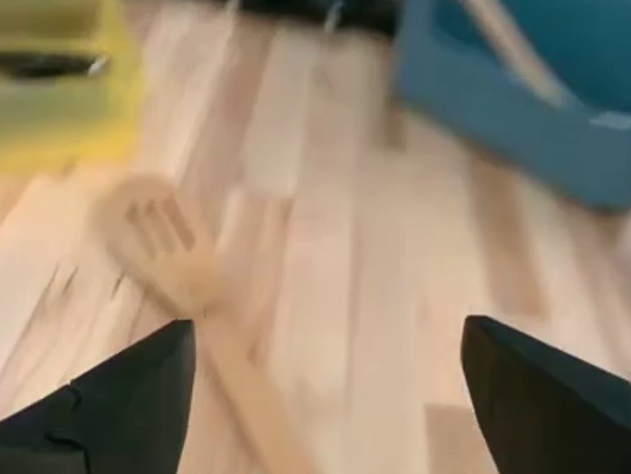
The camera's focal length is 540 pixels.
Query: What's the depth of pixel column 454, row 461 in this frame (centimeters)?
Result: That's 27.8 centimeters.
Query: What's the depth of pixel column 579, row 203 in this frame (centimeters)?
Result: That's 45.8 centimeters.
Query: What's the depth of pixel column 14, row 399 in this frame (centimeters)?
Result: That's 25.2 centimeters.
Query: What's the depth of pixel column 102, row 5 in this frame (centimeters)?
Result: That's 45.0 centimeters.
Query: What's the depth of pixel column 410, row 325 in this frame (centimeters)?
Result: That's 33.3 centimeters.
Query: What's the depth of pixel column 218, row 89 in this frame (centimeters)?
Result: That's 47.4 centimeters.
